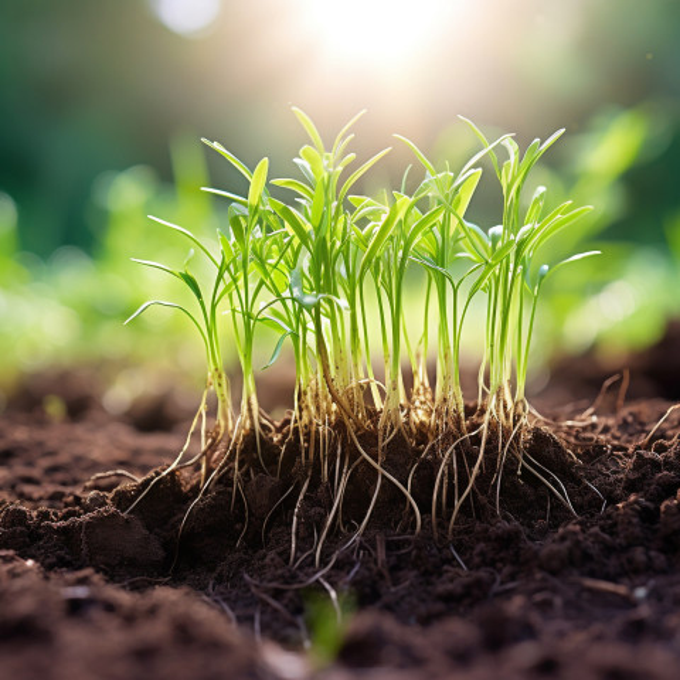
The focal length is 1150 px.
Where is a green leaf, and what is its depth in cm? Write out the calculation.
Pixel: (381, 235)
Endpoints: (359, 276), (404, 199)
Size in pixels = sqrt((404 - 359)^2 + (276 - 199)^2) = 89 px
Actual size ≈ 2.3 cm
Distance from the camera = focal length * actual size / size in pixels = 1150 * 2.3 / 89 = 29.7 cm
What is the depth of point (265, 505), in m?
0.311
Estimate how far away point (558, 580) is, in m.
0.269
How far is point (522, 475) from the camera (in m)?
0.315
